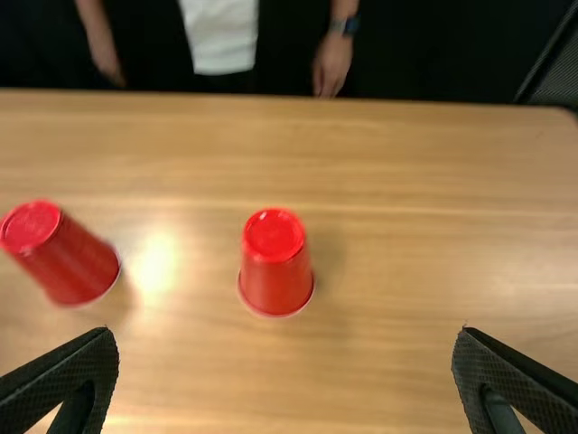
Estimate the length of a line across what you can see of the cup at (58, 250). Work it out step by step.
True size ≈ 13.6 cm
Endpoints: (16, 208), (103, 295)
Apparent size = √((103 − 16)² + (295 − 208)²) = 123 px
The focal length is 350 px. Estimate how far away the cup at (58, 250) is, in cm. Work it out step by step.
Distance from the camera = focal length × true size ÷ apparent size = 350 × 13.6 ÷ 123 = 38.7 cm
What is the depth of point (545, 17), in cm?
88.1
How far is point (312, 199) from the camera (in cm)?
50.8
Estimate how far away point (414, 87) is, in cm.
99.6
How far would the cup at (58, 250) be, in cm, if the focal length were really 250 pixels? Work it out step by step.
Distance from the camera = focal length × true size ÷ apparent size = 250 × 13.6 ÷ 123 = 27.6 cm
